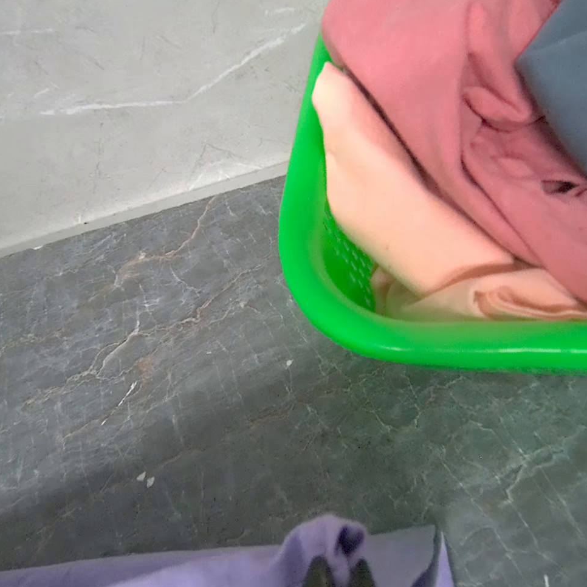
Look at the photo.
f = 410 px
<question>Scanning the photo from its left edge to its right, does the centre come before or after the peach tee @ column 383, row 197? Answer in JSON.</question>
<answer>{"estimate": "before"}</answer>
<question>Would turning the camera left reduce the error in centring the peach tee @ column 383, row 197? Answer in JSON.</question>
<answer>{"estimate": "no"}</answer>
